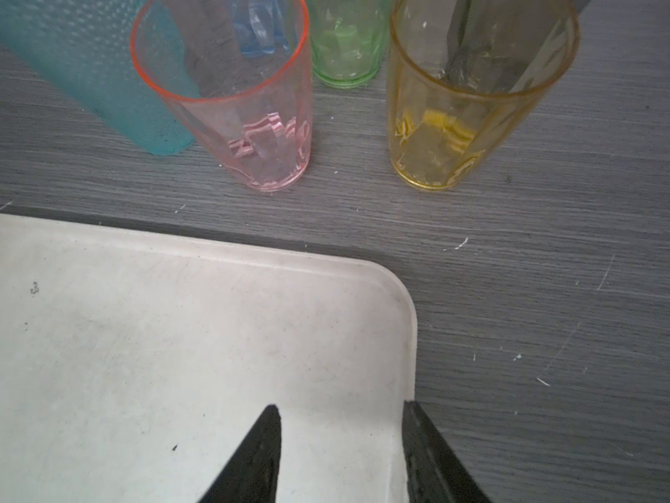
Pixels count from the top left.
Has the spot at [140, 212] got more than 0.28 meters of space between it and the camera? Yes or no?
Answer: No.
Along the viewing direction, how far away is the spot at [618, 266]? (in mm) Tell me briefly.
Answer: The spot at [618, 266] appears at a camera distance of 173 millimeters.
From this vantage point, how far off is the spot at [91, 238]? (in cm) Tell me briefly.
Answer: The estimated depth of the spot at [91, 238] from the camera is 20.8 centimeters.
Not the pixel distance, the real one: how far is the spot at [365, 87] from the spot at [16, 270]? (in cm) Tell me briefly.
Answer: The distance from the spot at [365, 87] to the spot at [16, 270] is 28.5 centimeters.
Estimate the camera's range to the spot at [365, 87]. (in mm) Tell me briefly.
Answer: Measured from the camera, the spot at [365, 87] is 233 millimeters away.
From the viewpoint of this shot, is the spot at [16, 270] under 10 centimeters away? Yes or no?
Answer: No.
